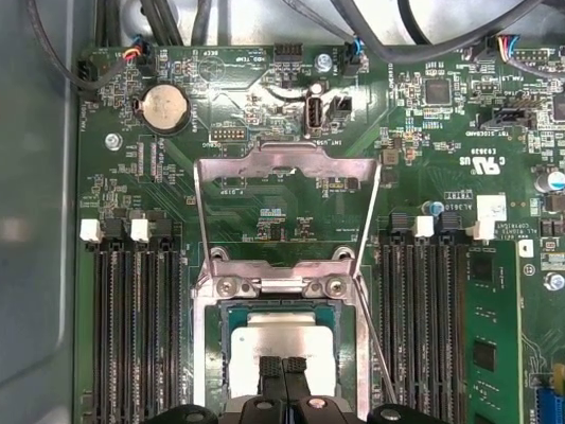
(1) What's the distance from my viewpoint to the point at (486, 115) in metres?
Solution: Maybe 0.195 m.
(2) Out of the point at (145, 161) and the point at (512, 376), which one is the farther away?
Solution: It would be the point at (145, 161).
(3) Estimate the distance between the camera and the point at (166, 244). Give it in metres.
Solution: Maybe 0.171 m.
(4) Distance of the point at (296, 218) from camera < 0.4 m?
Solution: yes
(5) distance camera the point at (415, 98)
Give it in metres.
Solution: 0.194 m from the camera.
(6) Depth to the point at (408, 25), please. Give it in metres.
Solution: Its depth is about 0.201 m.
(7) The point at (408, 25) from the point at (415, 98), distance in metres?
Solution: Around 0.037 m, point to point.
